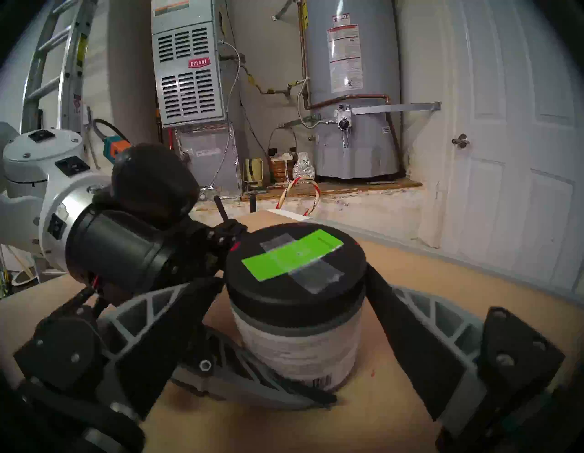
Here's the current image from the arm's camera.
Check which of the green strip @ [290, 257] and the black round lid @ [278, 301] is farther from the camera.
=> The green strip
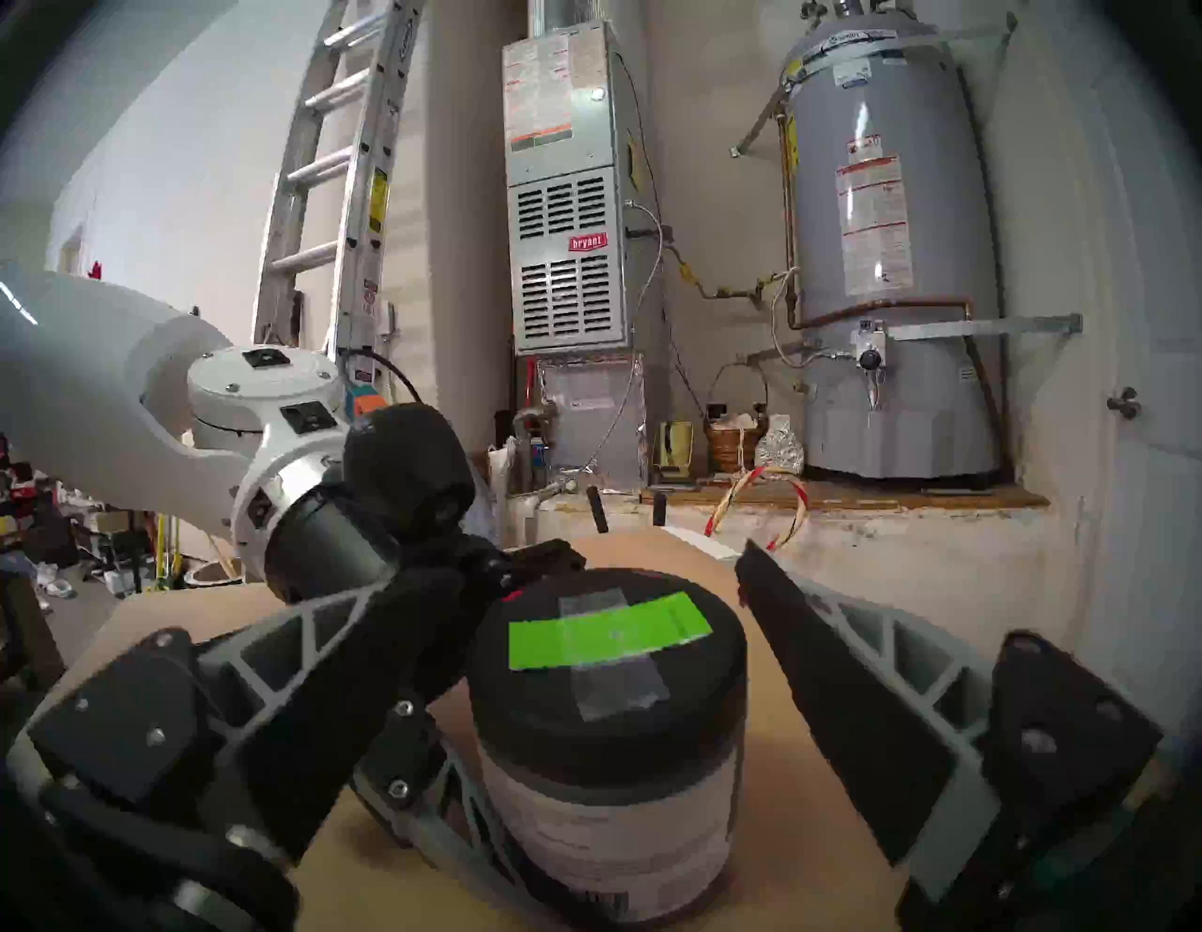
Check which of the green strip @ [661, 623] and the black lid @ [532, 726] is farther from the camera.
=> The green strip
